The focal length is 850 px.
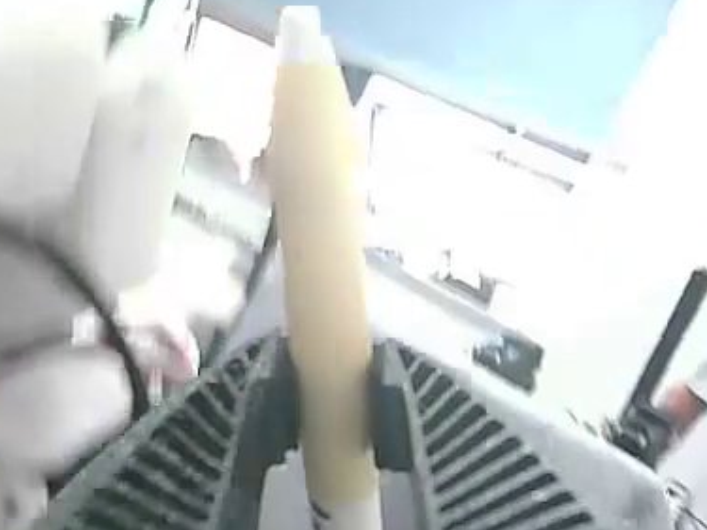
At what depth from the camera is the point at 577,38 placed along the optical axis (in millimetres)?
2142

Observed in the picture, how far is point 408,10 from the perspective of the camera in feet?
7.717

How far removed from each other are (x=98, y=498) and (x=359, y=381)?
43mm

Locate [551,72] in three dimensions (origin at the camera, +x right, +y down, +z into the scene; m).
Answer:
(0.509, -0.494, 2.157)

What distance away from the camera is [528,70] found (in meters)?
2.183

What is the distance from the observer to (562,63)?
214.8 centimetres

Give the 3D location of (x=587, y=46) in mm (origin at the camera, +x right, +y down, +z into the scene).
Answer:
(595, -556, 2130)

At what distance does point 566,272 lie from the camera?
205.6 cm

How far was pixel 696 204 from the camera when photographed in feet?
6.414

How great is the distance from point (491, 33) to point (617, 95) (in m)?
0.386

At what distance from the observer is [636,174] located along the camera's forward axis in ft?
6.640

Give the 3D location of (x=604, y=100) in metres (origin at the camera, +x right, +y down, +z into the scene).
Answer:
(0.624, -0.407, 2.088)

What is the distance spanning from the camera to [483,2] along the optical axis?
7.431 feet

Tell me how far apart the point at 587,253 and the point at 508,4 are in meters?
0.711

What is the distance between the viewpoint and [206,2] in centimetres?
263.3
